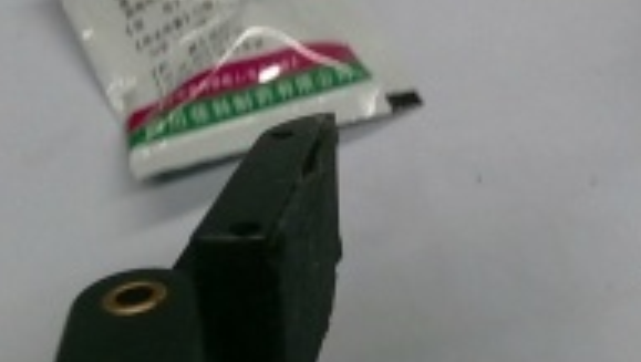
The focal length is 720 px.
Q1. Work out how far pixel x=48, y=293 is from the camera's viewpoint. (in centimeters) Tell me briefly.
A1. About 15.6 centimetres.

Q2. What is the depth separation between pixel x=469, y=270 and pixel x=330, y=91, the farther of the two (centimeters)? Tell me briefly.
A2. Looks like 2.6 centimetres.

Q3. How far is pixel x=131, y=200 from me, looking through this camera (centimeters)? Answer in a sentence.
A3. That's 16.7 centimetres.

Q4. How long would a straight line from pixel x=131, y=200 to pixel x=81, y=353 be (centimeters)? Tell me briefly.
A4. About 10.4 centimetres.

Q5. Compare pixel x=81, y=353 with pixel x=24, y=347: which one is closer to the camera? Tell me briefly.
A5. pixel x=81, y=353

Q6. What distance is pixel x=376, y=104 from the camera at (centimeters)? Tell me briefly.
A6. 17.9 centimetres from the camera.

